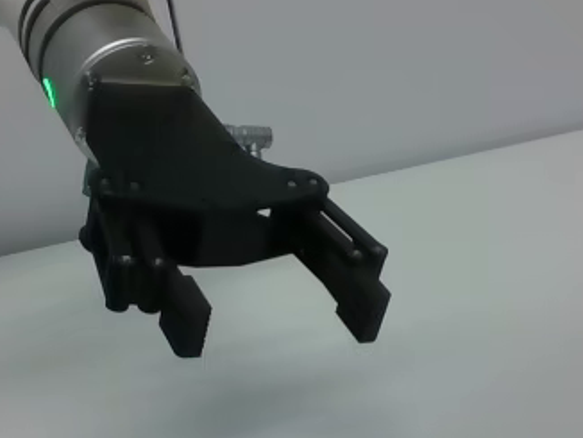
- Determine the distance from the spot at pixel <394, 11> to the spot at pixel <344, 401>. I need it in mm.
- 399 millimeters
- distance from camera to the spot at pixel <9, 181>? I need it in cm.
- 80.9 centimeters
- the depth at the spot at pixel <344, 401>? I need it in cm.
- 52.9 centimeters
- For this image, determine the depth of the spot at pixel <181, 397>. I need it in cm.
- 55.9 centimeters
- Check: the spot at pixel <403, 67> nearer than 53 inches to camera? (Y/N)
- Y
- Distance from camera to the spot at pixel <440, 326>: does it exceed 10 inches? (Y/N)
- Y
